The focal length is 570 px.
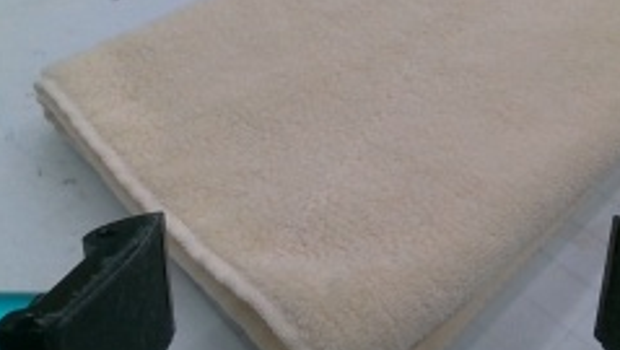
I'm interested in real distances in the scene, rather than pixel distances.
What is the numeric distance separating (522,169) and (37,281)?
17.0cm

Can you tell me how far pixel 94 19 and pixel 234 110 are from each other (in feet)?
0.47

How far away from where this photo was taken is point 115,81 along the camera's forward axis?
0.23 meters

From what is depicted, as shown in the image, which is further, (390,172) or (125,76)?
(125,76)

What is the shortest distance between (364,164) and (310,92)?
44mm

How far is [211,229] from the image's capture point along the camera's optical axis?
0.582 ft

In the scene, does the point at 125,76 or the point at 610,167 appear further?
the point at 125,76

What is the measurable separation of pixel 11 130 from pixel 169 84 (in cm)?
7.9

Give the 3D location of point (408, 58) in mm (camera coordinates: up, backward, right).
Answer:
(48, -236, 41)

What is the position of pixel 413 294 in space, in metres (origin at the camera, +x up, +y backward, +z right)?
(-0.033, -0.154, 0.029)

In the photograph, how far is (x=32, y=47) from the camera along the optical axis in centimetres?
29.6

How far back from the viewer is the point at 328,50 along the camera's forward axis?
0.788 ft

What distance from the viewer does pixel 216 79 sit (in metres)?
0.23

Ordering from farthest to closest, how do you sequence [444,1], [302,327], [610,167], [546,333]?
[444,1] → [610,167] → [546,333] → [302,327]

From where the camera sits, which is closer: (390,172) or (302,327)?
(302,327)

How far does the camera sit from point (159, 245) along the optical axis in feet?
0.32

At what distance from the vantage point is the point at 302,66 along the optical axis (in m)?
0.23

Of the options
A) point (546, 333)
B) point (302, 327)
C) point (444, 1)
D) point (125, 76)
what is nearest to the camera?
point (302, 327)

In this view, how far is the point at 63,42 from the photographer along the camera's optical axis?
0.979 feet

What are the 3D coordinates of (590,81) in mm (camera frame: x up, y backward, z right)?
(37, -220, 110)

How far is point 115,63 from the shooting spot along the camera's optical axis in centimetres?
24.0

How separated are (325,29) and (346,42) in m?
0.01

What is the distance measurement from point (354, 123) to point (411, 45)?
2.18 inches
